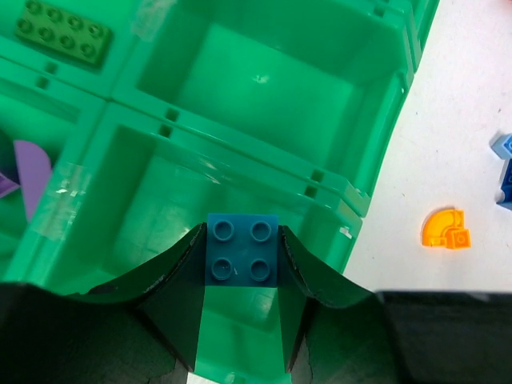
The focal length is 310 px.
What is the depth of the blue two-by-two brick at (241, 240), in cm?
13.1
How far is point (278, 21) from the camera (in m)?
0.23
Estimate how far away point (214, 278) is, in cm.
13.2
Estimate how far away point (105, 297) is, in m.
0.06
